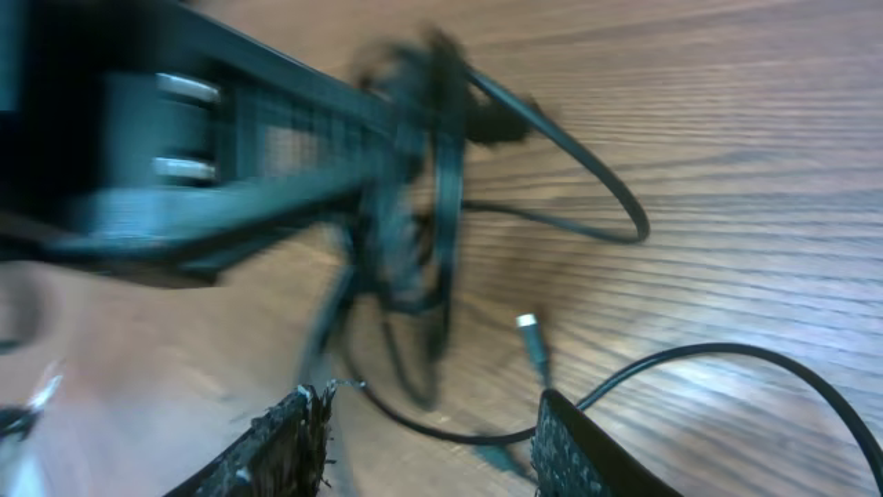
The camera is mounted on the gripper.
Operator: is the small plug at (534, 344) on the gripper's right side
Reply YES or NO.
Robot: YES
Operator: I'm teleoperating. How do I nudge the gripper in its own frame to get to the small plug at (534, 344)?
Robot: 0.058 meters right, then 0.097 meters down, then 0.153 meters forward
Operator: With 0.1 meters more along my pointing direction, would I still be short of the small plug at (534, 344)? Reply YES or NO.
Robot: YES
